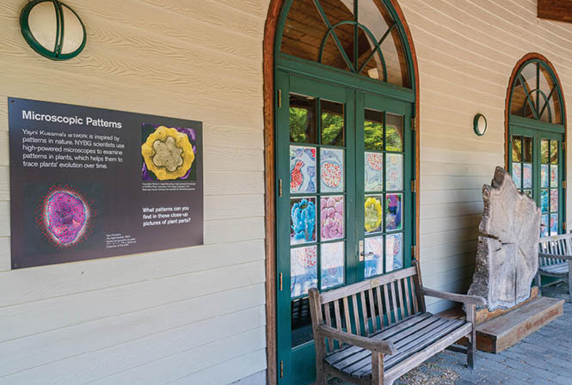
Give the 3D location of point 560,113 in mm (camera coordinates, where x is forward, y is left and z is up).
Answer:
(5932, -4353, 1261)

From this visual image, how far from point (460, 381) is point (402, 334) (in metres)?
0.62

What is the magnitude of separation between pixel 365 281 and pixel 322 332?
2.03 feet

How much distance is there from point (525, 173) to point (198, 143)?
4.98 m

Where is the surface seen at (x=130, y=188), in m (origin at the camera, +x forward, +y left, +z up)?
(1.96, 0.82, 0.02)

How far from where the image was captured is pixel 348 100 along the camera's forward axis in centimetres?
307

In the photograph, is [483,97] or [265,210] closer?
[265,210]

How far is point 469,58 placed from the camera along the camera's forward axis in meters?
4.32

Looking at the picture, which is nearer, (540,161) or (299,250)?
(299,250)

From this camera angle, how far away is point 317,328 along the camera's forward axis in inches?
96.7

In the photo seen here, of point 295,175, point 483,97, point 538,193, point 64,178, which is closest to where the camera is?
point 64,178

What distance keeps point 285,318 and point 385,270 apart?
1.24m

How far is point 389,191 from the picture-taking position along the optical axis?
11.4 feet

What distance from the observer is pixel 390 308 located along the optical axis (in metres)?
3.12

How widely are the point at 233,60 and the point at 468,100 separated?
311 centimetres

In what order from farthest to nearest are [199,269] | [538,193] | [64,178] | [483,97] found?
[538,193], [483,97], [199,269], [64,178]

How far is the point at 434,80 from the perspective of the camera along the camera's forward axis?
3897mm

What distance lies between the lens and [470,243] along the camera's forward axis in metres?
4.40

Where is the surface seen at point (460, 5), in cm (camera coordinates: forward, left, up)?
(421, -196, 210)

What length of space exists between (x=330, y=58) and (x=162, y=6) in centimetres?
136

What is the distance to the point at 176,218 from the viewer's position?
2.14 metres

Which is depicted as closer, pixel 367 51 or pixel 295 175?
pixel 295 175

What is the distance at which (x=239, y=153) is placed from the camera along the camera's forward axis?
241 centimetres
